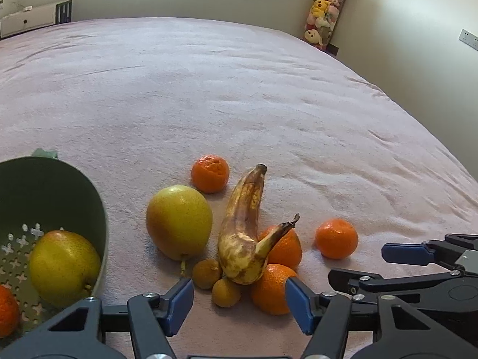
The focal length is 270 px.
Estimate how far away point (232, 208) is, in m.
0.282
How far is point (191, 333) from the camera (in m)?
0.210
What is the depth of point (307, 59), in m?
0.922
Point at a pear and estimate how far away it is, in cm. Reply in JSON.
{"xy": [64, 260], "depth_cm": 16.8}
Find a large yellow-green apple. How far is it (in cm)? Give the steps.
Location: (178, 214)
Edge pixels: (163, 188), (196, 254)
Size in pixels = sqrt((196 - 163)^2 + (254 - 188)^2) = 74 px
Physical size ≈ 6.7 cm
Distance from the camera = focal length * physical size / size in pixels = 270 * 6.7 / 74 = 24.4 cm
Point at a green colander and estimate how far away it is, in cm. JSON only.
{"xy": [22, 198], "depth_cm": 20.7}
